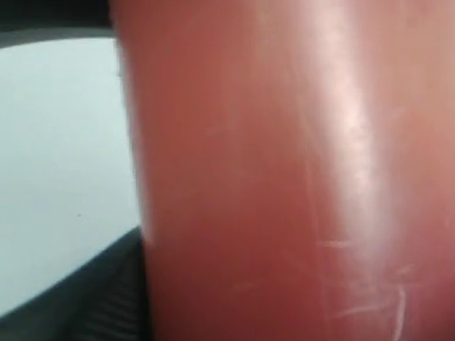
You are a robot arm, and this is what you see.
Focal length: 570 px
(1) The bottle at <308, 182> — how much sideways and how much up or down to line up? Measure in centimetres. Number only. Positive means left and down.
Solution: (+0.2, -3.7)
